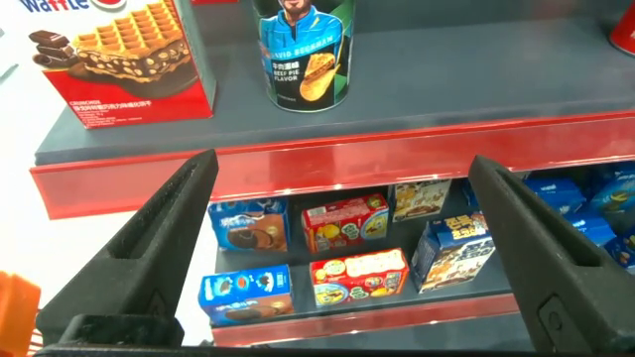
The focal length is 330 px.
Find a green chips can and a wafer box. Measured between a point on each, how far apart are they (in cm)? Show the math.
Green chips can: pixel (305, 55), depth ≈ 20.2 cm
Wafer box: pixel (125, 59), depth ≈ 19.6 cm
Offset in the image plane ≈ 10.9 cm
Depth offset = 20.2 − 19.6 = 0.6 cm
Total distance = √(offset in the image plane² + depth offset²) = √(10.9² + 0.6²) = 10.9 cm
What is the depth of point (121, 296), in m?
0.069
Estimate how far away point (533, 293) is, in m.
0.088
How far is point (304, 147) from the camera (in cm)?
22.0
